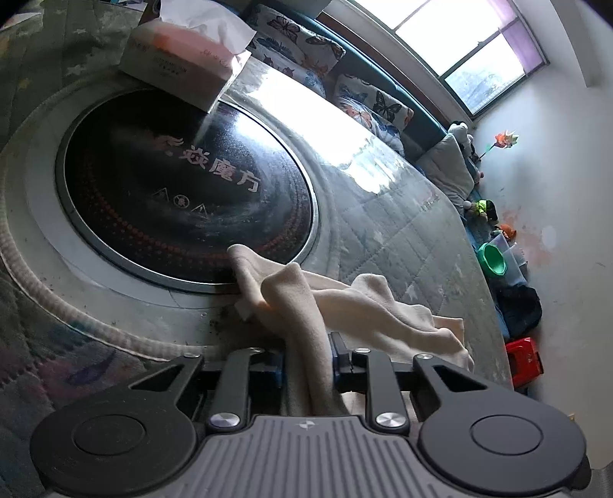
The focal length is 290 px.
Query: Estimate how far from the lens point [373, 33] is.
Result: Point [373, 33] is at a depth of 167.9 cm.
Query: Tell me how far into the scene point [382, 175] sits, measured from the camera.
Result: The estimated depth of point [382, 175] from the camera is 43.4 cm.
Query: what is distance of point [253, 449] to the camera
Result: From where the picture was taken, point [253, 449] is about 5.0 cm away.
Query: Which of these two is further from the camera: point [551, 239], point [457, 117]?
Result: Seen from the camera, of point [551, 239] and point [457, 117] the further one is point [457, 117].
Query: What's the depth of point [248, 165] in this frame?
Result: Measured from the camera, point [248, 165] is 24.3 cm away.
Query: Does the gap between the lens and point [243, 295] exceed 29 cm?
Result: no
